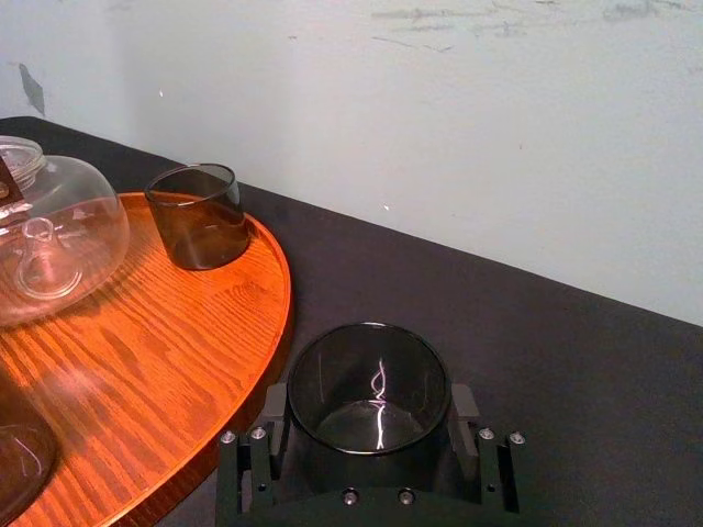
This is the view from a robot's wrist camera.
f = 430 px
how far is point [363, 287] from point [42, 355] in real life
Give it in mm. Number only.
216
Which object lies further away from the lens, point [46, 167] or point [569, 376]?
point [46, 167]
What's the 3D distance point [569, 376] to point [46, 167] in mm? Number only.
369
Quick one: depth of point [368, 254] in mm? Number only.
357
